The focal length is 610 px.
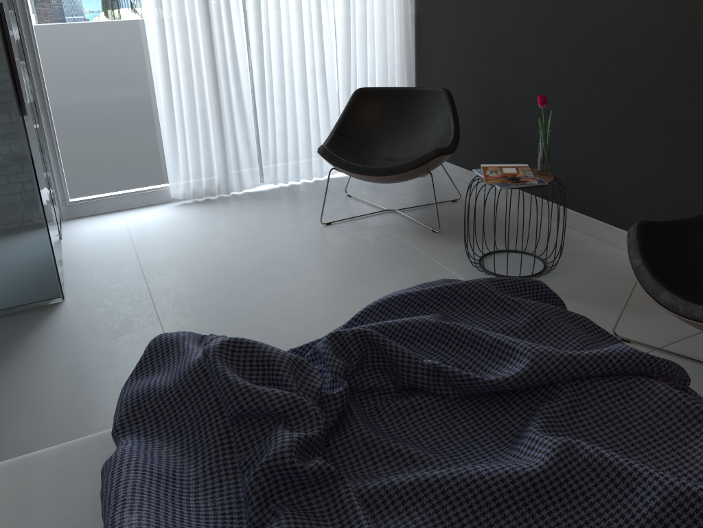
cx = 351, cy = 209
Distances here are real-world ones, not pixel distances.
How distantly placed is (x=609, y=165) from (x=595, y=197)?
0.65 feet

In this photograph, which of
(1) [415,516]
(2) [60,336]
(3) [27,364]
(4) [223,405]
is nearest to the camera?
(1) [415,516]

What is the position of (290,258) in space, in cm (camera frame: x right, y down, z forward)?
(-31, 25, 305)

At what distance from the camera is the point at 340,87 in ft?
13.9

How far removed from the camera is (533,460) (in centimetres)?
90

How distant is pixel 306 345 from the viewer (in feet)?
4.04

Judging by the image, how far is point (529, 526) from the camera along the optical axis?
2.77ft

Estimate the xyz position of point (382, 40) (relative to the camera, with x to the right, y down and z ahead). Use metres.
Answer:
(0.22, -1.18, 4.24)

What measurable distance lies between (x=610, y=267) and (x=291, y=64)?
7.72 feet

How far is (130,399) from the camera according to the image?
110 cm

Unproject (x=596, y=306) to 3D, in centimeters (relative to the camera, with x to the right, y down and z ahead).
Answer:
(100, 39, 247)

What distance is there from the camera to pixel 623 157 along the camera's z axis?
2876 millimetres

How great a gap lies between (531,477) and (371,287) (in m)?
1.86

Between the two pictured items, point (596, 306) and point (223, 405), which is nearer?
point (223, 405)

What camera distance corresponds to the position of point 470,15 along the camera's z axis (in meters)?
3.74

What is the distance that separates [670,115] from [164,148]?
283 centimetres

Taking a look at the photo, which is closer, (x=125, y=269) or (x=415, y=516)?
(x=415, y=516)

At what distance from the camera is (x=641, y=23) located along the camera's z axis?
8.72 feet

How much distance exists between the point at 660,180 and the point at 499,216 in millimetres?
955

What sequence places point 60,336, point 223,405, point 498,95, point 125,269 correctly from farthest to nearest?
1. point 498,95
2. point 125,269
3. point 60,336
4. point 223,405

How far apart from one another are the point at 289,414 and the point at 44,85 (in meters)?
3.23

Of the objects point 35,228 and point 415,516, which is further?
point 35,228

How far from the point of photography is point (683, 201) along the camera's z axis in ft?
8.62
